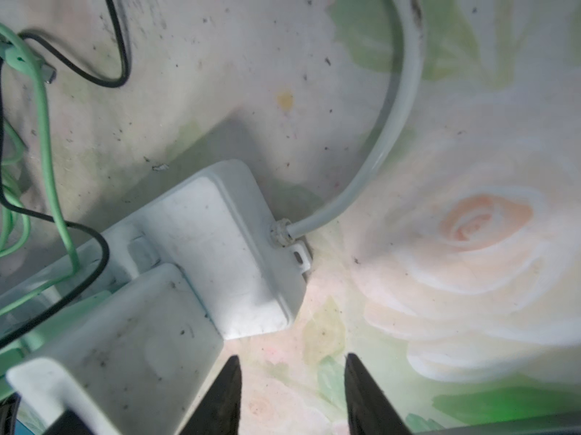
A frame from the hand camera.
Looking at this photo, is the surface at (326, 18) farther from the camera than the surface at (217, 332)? Nope
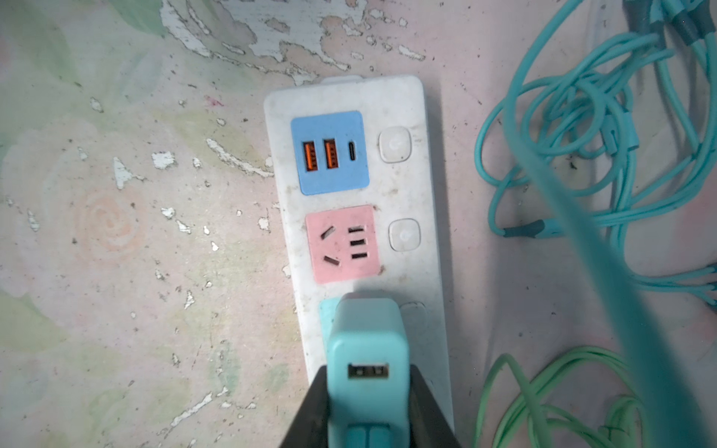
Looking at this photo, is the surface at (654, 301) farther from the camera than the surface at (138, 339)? Yep
